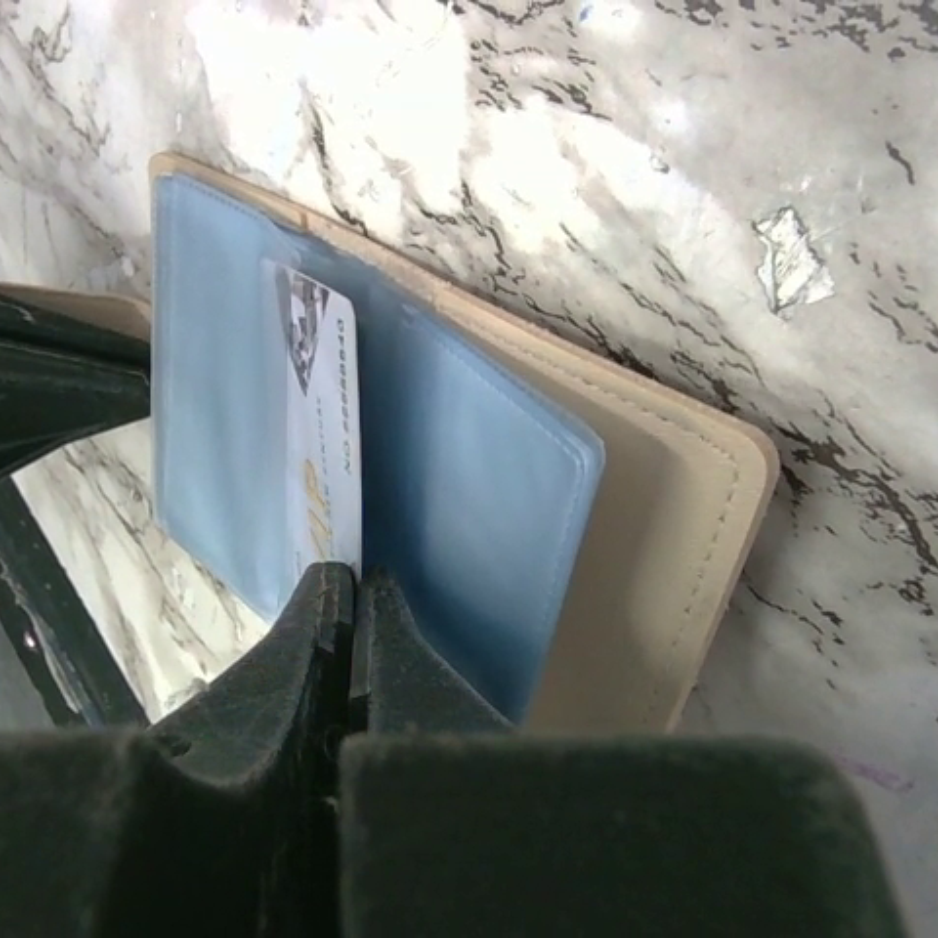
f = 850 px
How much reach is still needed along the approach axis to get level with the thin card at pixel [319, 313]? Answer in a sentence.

Projected onto the approach axis, the distance from the fingertips to the thin card at pixel [319, 313] comes to 0.038 m.

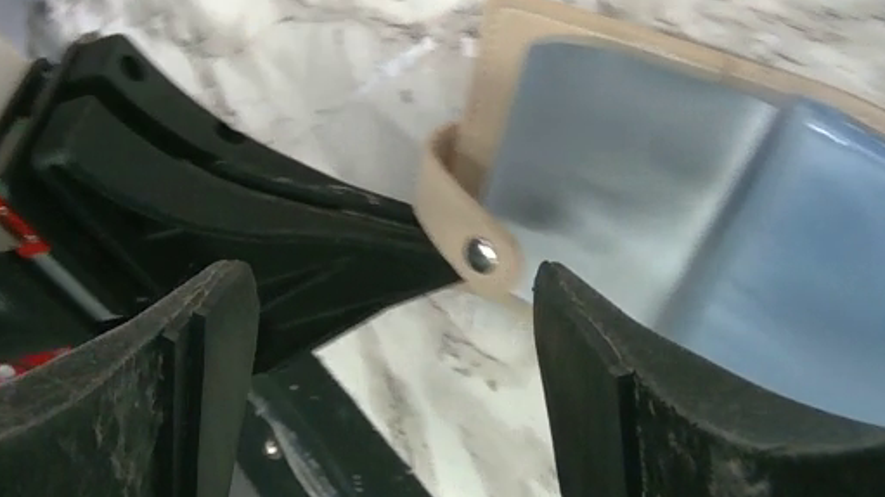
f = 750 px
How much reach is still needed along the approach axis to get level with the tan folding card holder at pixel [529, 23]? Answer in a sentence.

Projected onto the approach axis, the distance from the fingertips to the tan folding card holder at pixel [529, 23] comes to 0.063 m.

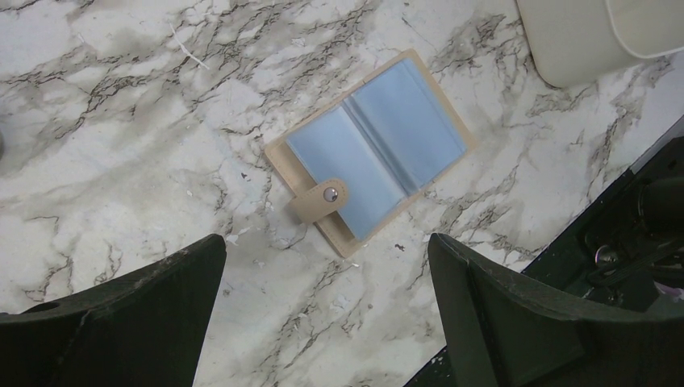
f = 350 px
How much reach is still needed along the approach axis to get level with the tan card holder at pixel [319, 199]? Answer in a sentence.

Projected onto the approach axis, the distance from the fingertips to the tan card holder at pixel [319, 199] comes to 0.072 m.

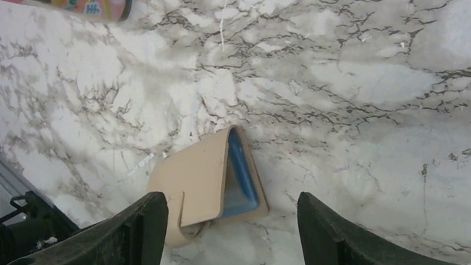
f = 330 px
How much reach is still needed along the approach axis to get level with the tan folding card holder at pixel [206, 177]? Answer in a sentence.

Projected onto the approach axis, the distance from the fingertips to the tan folding card holder at pixel [206, 177] comes to 0.065 m.

